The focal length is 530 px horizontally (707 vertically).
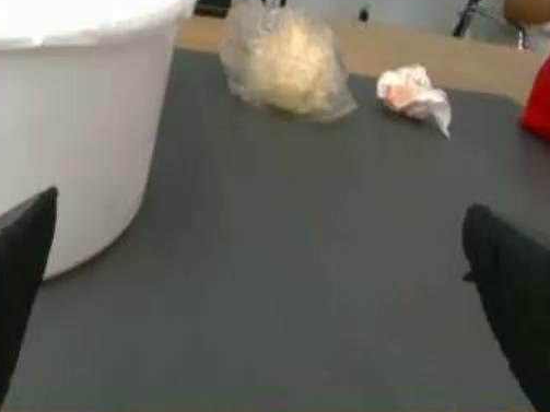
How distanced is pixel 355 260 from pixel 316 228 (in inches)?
1.15

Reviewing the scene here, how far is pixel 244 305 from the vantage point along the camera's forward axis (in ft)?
0.817

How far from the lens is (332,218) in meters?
0.331

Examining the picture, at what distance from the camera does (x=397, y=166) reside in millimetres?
413

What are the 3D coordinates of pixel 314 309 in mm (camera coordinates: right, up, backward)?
(19, -38, -260)

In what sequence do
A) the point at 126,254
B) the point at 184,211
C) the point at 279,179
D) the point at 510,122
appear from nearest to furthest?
the point at 126,254 → the point at 184,211 → the point at 279,179 → the point at 510,122

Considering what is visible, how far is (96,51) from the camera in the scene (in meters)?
0.186

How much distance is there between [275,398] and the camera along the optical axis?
8.38 inches

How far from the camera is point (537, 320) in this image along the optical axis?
10.4cm

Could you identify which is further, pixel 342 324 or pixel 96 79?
pixel 342 324

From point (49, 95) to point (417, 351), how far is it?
18.2 cm

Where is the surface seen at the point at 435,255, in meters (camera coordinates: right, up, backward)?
(0.094, -0.022, -0.325)

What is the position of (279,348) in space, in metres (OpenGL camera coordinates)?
(0.002, -0.047, -0.235)

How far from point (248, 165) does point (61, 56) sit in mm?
194

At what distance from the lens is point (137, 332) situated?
0.721ft

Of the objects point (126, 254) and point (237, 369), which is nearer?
point (237, 369)

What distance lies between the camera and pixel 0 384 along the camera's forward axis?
97 millimetres

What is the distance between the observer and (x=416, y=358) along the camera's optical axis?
0.251 metres

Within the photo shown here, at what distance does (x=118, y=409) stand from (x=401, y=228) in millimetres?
209

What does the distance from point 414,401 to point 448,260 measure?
0.360 ft

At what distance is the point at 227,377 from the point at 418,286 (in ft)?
0.418

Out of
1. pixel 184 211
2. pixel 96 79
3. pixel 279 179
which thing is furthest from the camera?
pixel 279 179

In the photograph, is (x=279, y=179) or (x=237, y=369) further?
(x=279, y=179)
